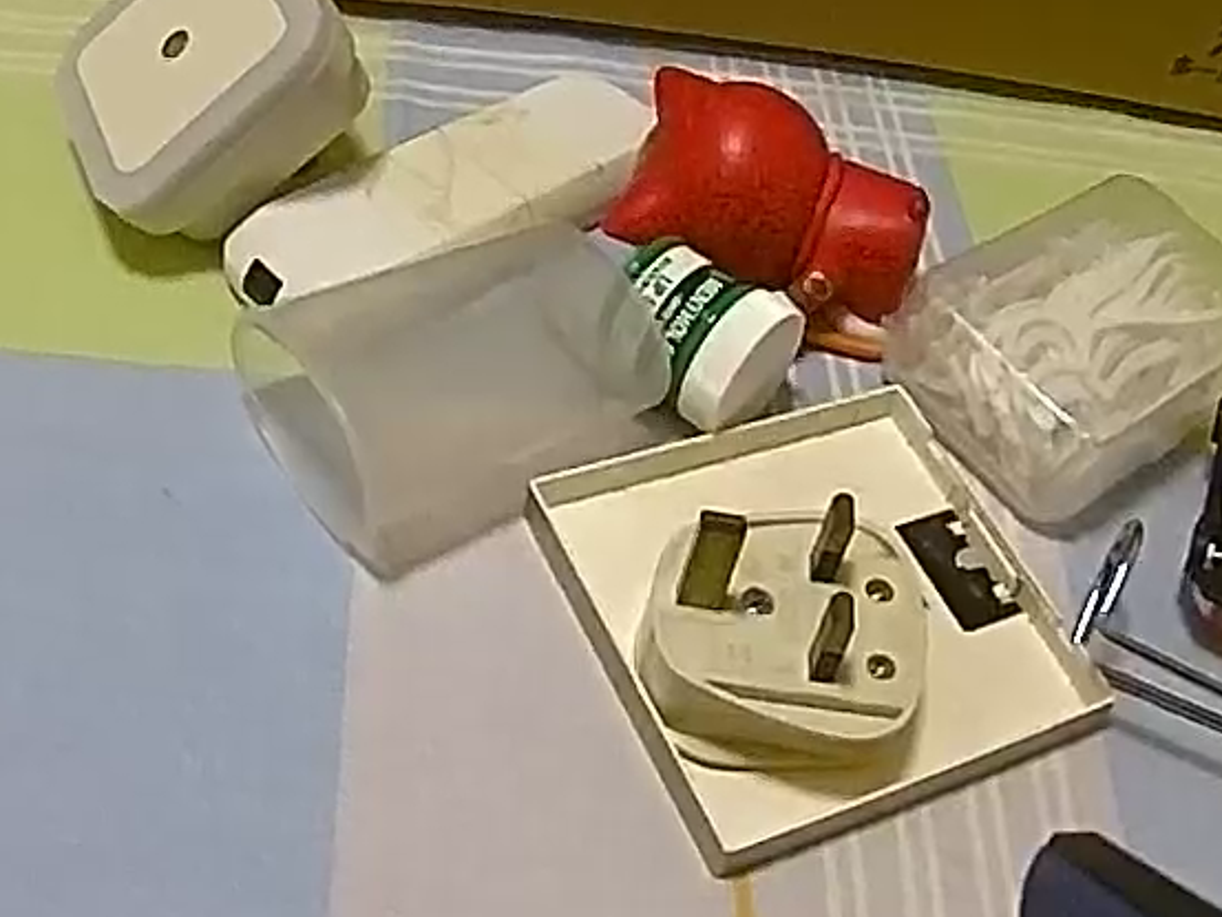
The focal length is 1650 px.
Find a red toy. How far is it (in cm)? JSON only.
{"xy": [739, 175], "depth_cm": 34.3}
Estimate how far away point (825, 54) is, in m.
0.434
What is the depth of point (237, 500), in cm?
31.7
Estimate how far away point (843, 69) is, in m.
0.431
